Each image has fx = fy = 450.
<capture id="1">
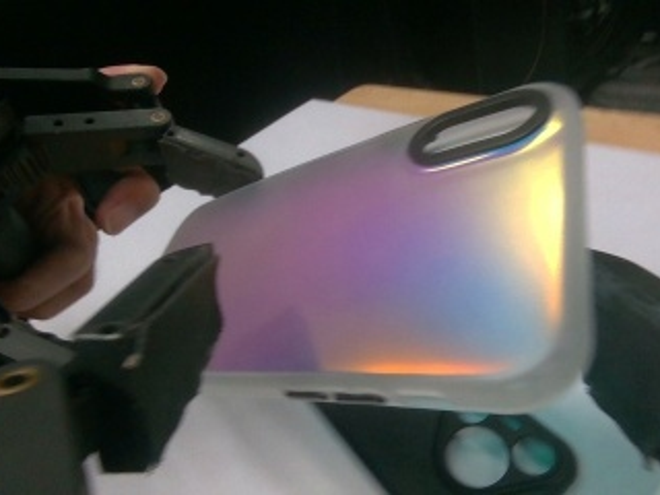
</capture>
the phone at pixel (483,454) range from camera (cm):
21.1
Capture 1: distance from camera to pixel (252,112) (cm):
127.9
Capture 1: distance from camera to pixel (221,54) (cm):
116.2
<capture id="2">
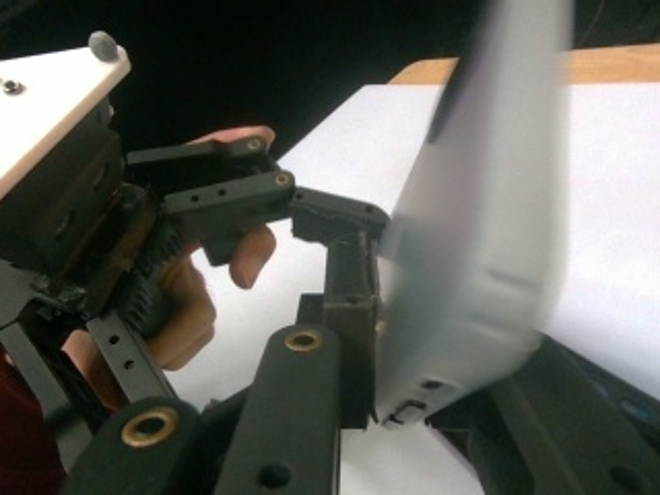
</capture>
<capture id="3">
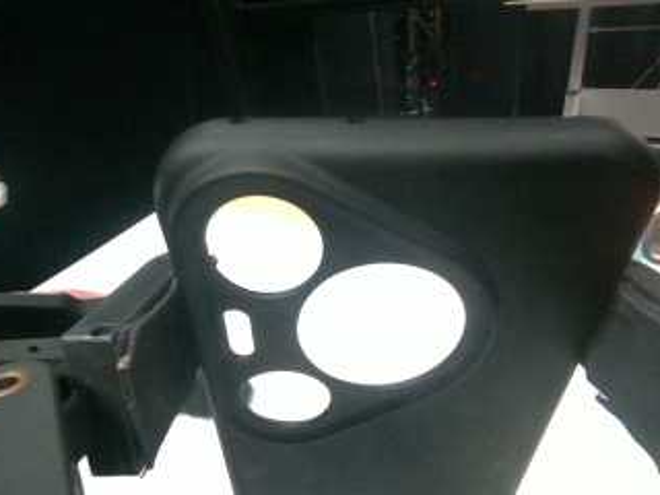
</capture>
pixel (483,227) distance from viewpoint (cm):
6.9
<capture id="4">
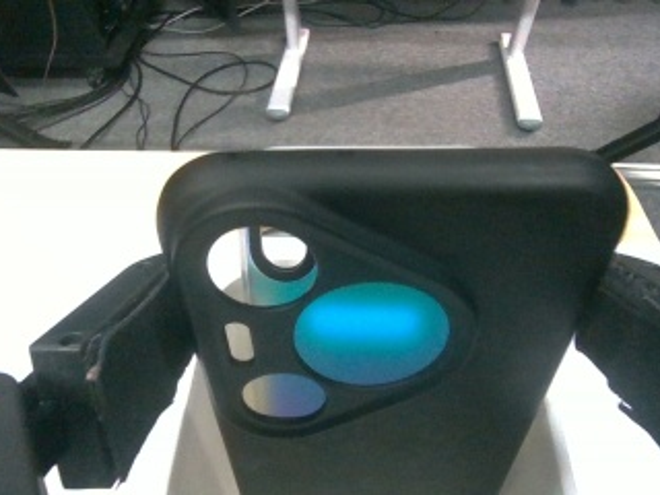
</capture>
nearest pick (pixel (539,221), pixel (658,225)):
pixel (539,221)
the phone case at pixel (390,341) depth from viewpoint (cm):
8.4
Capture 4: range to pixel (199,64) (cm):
155.4
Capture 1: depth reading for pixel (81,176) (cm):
17.1
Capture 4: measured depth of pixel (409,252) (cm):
7.3
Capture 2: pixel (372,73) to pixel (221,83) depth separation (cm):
30.3
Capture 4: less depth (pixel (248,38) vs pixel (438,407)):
pixel (438,407)
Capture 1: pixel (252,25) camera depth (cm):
120.5
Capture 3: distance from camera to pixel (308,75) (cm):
146.7
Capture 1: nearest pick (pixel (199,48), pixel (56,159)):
pixel (56,159)
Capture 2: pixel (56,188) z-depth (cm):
14.2
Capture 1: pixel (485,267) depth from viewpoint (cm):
8.1
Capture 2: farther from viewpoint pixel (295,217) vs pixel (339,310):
pixel (295,217)
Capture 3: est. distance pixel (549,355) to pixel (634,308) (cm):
1.6
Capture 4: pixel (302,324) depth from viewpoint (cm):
8.3
